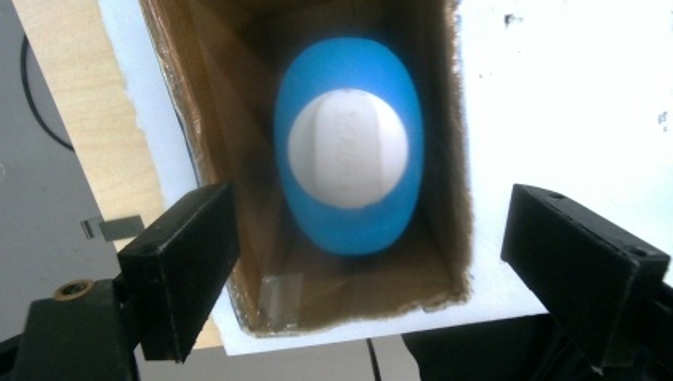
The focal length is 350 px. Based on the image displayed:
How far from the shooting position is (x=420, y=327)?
328mm

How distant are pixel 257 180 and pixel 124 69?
0.641ft

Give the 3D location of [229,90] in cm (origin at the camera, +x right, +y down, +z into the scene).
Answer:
(-5.1, -4.8, 16.8)

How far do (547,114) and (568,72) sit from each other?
1.29 inches

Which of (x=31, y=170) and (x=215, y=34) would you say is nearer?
(x=215, y=34)

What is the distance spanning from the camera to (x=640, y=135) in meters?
0.270

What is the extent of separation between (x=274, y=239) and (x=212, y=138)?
72mm

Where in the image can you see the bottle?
(350, 151)

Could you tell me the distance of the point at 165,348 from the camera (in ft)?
0.235

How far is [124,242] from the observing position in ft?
1.144

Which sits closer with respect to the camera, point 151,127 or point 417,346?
point 151,127

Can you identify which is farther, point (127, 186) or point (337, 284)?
point (127, 186)

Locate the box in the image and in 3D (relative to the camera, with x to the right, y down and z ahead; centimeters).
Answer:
[213, 119], at (-5.1, -3.0, 14.5)

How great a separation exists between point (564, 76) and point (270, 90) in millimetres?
221

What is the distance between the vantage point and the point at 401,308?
14.3 centimetres

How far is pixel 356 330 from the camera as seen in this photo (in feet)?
1.091

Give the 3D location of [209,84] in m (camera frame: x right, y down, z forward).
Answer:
(-0.053, -0.044, 0.144)

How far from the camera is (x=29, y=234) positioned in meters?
1.132

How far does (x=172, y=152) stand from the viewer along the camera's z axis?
0.307 meters
